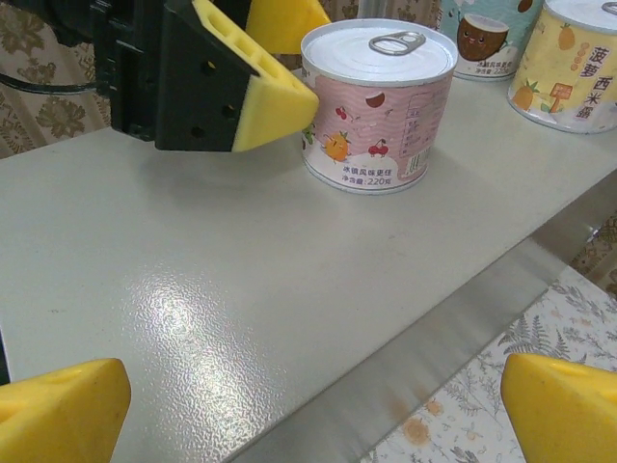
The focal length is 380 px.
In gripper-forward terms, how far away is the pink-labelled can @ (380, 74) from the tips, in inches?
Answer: 4.1 in
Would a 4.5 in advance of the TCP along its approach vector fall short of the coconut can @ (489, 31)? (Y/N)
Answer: Y
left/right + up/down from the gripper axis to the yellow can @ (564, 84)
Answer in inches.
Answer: 6.2 in right and 2.2 in up
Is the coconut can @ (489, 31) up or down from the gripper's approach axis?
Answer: up
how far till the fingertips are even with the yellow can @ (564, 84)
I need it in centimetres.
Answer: 17.7 cm
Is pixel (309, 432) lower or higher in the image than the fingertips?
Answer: lower
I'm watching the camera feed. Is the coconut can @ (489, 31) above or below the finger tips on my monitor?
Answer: above
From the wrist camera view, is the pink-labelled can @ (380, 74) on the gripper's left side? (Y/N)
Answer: N
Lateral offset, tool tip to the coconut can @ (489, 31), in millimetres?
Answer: 127 mm right
